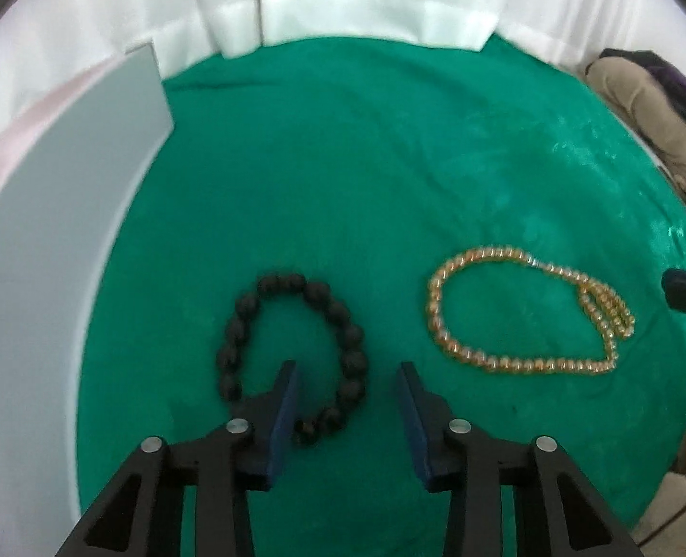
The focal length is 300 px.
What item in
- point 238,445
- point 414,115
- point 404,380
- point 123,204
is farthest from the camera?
point 414,115

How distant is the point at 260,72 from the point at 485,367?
37.3 centimetres

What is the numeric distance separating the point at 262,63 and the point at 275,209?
284 millimetres

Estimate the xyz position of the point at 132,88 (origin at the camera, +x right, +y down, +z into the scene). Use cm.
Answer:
(-15.7, -14.4, 14.3)

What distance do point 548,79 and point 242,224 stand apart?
62.7cm

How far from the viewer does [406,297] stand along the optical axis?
0.141 meters

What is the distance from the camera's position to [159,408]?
0.108m

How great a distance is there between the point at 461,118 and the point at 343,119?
113 millimetres

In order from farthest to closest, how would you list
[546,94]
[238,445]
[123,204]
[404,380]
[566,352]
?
[546,94], [123,204], [566,352], [404,380], [238,445]

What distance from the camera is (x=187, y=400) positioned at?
112mm

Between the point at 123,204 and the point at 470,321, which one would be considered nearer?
the point at 470,321

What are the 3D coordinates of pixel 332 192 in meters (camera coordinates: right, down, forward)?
(-0.007, -0.052, 0.176)

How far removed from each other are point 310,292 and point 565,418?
0.145m

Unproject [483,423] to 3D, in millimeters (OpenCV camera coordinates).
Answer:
(62, 63, 108)

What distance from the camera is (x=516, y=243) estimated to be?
0.159 meters

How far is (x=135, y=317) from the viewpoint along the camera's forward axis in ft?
0.426

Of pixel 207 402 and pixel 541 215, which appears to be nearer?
pixel 207 402

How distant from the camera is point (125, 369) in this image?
11.5 cm

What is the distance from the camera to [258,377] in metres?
0.120

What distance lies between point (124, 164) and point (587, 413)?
33.1cm

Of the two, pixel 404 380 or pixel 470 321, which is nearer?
pixel 404 380

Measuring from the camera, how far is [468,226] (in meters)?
0.164

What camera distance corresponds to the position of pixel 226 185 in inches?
7.07
